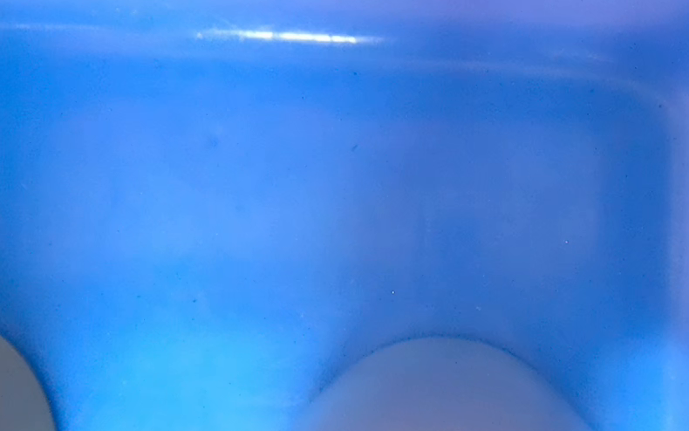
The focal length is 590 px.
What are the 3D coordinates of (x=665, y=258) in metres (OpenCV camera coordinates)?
(0.080, 0.010, 0.135)

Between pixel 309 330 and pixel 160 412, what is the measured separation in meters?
0.044

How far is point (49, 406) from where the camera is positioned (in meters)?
0.168

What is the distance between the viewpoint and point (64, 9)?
166 millimetres

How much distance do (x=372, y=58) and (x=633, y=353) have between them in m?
0.097

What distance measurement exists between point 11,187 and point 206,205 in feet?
0.170

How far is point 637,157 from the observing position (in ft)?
0.451

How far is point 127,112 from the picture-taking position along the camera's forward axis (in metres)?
0.167

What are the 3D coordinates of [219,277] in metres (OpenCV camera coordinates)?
(-0.031, 0.015, 0.160)

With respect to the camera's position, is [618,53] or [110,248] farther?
[110,248]

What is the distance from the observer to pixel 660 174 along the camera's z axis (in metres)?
0.136

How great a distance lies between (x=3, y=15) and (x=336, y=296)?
0.110 m

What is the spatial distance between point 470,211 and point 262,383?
6.8cm

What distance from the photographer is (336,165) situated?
155 millimetres

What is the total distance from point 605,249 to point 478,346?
0.130ft

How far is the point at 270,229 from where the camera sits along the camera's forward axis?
158mm

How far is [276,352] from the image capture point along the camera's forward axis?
0.156m

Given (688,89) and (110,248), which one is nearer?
(688,89)

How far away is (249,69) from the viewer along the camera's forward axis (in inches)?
6.32

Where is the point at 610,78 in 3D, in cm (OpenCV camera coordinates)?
(6.7, -3.2, 13.9)

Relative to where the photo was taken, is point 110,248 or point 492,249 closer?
point 492,249
